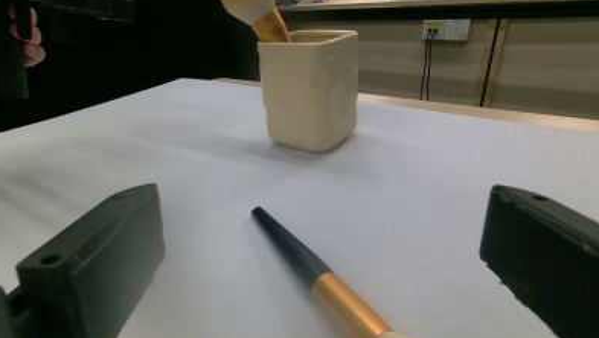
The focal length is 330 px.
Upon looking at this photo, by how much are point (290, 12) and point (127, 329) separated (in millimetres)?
1438

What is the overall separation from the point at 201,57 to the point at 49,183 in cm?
98.8

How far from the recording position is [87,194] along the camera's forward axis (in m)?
0.302

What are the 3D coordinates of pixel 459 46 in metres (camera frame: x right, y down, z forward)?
(0.628, -0.482, 1.317)

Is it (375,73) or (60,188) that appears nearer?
(60,188)

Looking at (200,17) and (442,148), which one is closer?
(442,148)

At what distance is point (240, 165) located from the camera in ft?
1.087

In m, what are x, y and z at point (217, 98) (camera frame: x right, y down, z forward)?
(-0.137, -0.118, 0.550)

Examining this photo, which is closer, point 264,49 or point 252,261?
point 252,261

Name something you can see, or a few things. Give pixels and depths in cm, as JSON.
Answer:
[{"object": "cream square cup", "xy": [308, 87], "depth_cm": 30.1}]

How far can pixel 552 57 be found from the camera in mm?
1194

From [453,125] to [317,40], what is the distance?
18.1cm

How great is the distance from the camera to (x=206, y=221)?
0.832 feet

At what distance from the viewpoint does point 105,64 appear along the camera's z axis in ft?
3.027

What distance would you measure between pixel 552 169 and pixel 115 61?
104.5cm

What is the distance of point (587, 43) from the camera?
3.705 ft

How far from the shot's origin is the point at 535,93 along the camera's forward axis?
1268 mm

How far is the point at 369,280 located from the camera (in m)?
0.192
